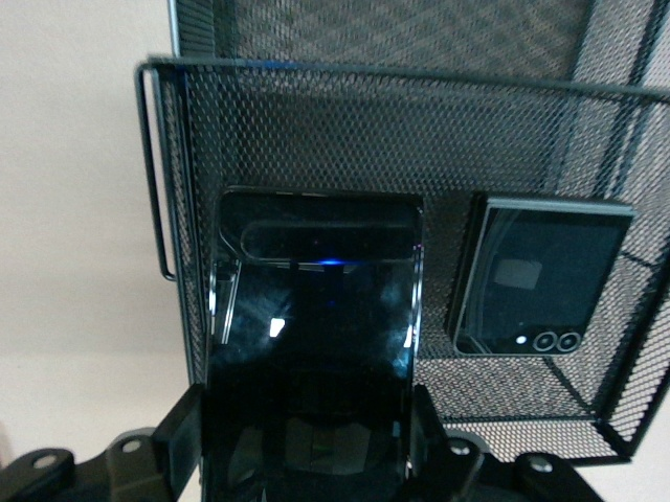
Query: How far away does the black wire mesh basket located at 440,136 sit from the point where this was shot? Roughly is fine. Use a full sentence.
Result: The distance from the camera to the black wire mesh basket located at 440,136 is 30 cm.
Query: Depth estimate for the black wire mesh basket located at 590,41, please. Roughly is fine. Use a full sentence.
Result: The distance from the camera to the black wire mesh basket located at 590,41 comes out to 27 cm.
